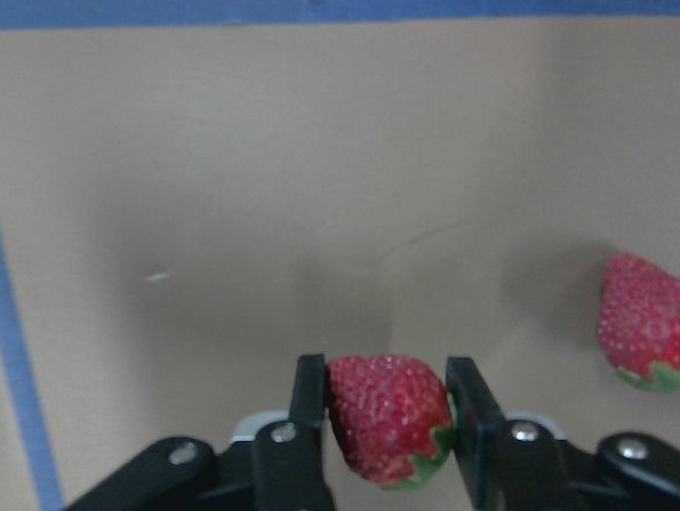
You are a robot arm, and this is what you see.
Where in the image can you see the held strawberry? (388, 416)
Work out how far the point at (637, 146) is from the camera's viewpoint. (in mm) About 146 mm
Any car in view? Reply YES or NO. NO
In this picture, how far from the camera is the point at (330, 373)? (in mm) About 148 mm
